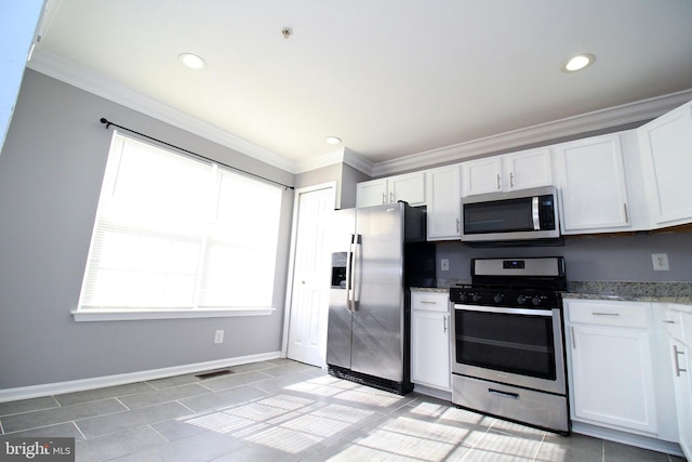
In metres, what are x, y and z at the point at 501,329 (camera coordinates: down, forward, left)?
(0.75, 2.41, -1.18)

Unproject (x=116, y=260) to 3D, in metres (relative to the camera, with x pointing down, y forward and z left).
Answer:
(0.25, 2.71, 1.97)

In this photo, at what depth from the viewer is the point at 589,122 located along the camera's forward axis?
2834 millimetres

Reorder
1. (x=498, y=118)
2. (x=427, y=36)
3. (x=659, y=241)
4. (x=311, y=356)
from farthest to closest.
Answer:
(x=311, y=356) → (x=498, y=118) → (x=659, y=241) → (x=427, y=36)

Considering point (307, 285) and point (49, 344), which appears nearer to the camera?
point (49, 344)

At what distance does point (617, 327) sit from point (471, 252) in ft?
4.35

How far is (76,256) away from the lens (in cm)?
248

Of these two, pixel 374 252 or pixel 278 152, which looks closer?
pixel 374 252

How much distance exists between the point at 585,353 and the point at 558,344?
16cm

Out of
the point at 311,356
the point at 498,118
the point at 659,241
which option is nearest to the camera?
the point at 659,241

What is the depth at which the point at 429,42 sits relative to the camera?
2092mm

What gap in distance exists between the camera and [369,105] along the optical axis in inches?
112

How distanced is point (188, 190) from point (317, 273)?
165cm

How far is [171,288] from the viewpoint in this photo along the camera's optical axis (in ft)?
9.93

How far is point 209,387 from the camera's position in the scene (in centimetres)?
268

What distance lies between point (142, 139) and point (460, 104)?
2885mm

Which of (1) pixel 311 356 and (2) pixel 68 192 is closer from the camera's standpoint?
(2) pixel 68 192

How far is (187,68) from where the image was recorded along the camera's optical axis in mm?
2471

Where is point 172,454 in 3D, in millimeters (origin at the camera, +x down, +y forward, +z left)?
(1167, 1646, 905)

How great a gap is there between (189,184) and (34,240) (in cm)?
127

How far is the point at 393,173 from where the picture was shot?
407cm

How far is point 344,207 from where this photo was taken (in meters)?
3.76

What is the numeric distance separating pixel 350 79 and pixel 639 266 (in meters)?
2.70
